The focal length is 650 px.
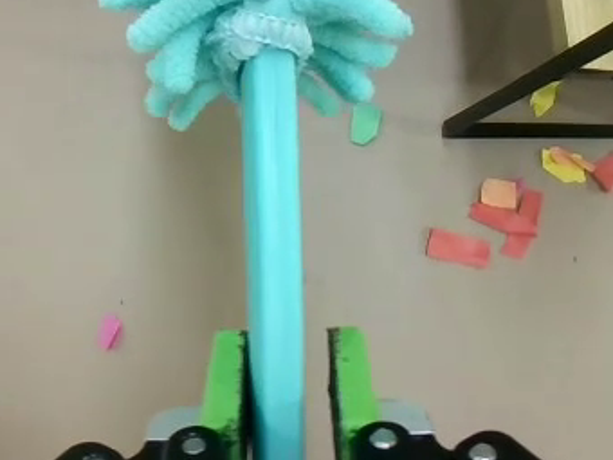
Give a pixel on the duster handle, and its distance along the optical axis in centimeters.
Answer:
[273,251], 12.6 centimeters

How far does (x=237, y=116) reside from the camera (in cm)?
42.0

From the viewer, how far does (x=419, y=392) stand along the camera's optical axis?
1.424ft

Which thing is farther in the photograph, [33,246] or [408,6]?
[408,6]

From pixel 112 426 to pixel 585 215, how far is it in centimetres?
36.7

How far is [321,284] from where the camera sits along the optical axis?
42.6 centimetres

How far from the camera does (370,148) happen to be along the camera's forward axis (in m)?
0.434

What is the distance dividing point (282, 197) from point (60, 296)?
0.316 m

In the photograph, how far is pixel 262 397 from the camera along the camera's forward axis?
12.6cm

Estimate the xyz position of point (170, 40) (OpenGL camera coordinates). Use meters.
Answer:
(-0.028, 0.039, -0.129)

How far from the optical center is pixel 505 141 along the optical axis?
45.1 cm

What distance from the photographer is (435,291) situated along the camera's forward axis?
43.8 centimetres

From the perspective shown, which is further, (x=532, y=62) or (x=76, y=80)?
(x=532, y=62)

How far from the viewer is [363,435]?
110 mm

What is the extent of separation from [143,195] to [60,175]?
5.7 cm

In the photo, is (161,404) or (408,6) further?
(408,6)

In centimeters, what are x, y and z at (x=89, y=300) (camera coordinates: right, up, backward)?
(-13.9, -4.7, -40.1)

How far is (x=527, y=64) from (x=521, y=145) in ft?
0.205
